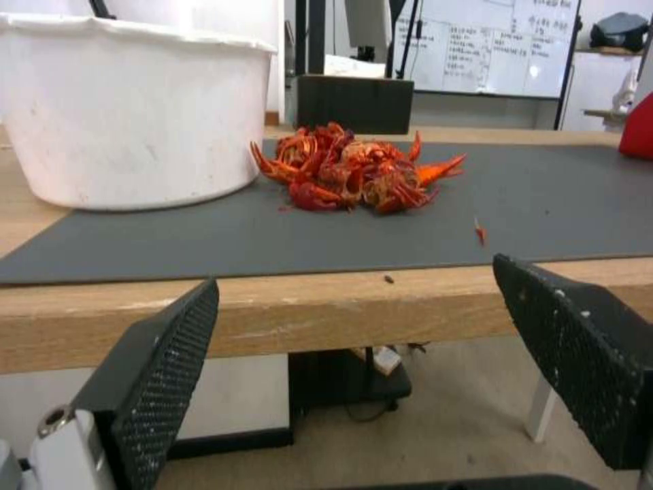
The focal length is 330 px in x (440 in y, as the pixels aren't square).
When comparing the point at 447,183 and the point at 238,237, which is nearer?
the point at 238,237

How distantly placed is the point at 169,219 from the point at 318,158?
0.415 ft

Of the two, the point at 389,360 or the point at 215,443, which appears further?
the point at 389,360

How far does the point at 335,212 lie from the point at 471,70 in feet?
9.309

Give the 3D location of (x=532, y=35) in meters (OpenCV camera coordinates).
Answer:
(1.663, -1.299, 2.623)

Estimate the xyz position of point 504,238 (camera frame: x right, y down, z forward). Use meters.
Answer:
(0.124, -0.006, 0.228)

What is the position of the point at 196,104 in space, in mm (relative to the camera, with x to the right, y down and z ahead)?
(-90, -76, 227)

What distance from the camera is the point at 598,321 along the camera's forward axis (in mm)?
78

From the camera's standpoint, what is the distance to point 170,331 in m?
0.088

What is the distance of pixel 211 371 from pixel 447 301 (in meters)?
0.917

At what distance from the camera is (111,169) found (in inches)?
8.78

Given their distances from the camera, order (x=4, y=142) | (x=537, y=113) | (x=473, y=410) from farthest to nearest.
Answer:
1. (x=537, y=113)
2. (x=473, y=410)
3. (x=4, y=142)

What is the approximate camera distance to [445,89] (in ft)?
8.623

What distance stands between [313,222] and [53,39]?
17.4 centimetres

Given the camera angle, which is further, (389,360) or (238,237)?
(389,360)

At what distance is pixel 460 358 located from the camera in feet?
4.619

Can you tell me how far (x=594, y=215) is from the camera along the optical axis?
27.6 cm

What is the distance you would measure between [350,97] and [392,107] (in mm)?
89

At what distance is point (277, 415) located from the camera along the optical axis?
1034 millimetres

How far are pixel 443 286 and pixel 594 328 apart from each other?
100mm

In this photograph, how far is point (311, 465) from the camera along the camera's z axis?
100.9 centimetres

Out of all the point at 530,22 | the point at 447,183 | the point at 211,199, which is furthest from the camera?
the point at 530,22

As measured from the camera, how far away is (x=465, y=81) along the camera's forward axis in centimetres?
263.9
